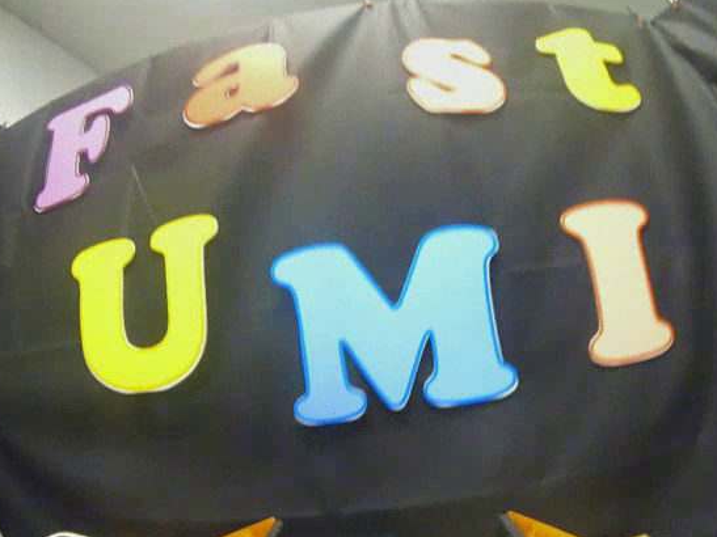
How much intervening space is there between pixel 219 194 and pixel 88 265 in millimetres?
290

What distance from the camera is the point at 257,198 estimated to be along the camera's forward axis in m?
0.65

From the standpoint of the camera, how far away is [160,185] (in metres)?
0.67

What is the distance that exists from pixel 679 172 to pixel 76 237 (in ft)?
3.64

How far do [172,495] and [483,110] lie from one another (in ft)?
2.96

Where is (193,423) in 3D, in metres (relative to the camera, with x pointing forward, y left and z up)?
(0.575, 0.262, -0.261)

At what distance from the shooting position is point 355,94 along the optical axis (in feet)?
2.23

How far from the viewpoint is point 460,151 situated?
634 mm

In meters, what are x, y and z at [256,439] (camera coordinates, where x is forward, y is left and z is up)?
(0.560, 0.156, -0.280)

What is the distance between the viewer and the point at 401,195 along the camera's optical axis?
2.041 feet

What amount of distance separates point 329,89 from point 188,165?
0.28 m

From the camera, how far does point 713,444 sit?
444 mm

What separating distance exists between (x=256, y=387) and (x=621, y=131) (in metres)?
0.80

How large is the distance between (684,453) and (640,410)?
0.14m

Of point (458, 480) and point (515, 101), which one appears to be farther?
point (515, 101)

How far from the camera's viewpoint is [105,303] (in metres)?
0.64

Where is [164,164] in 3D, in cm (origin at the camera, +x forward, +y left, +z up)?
(68.4, 34.6, 22.9)

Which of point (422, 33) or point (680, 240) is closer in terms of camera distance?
point (680, 240)

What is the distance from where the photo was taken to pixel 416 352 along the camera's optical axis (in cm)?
55.9

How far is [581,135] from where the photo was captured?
625 millimetres

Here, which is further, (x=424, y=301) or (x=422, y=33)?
(x=422, y=33)
